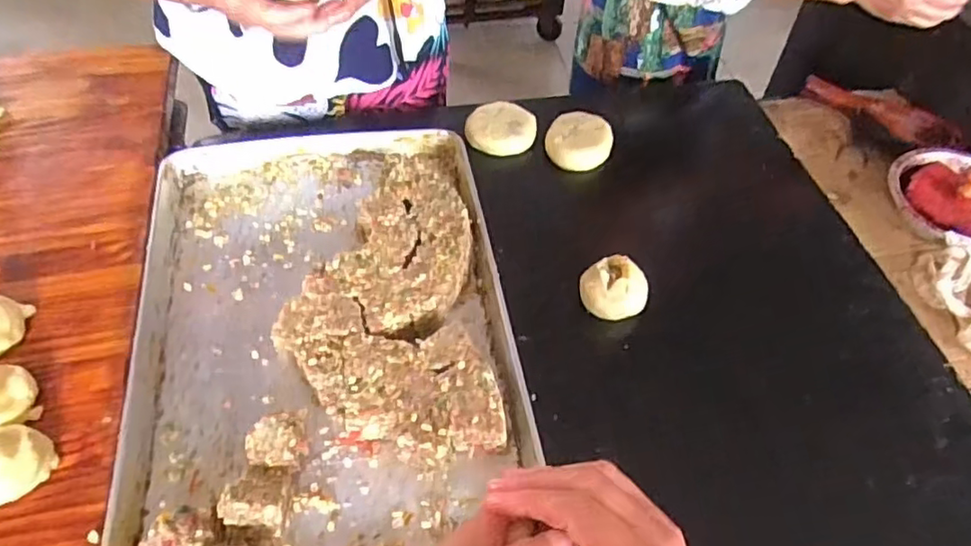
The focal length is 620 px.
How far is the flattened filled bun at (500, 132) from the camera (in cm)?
93.9
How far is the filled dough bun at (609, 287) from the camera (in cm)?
76.2
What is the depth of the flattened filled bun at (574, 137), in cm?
92.8
